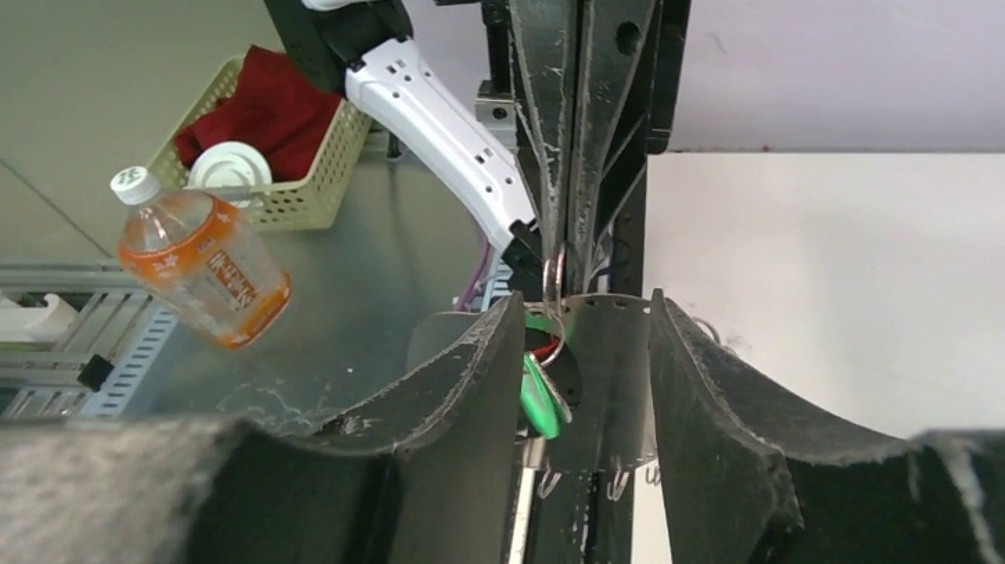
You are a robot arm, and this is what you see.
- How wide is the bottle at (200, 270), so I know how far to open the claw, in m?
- 0.103 m
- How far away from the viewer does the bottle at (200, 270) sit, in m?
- 0.528 m
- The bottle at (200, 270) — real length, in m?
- 0.182 m
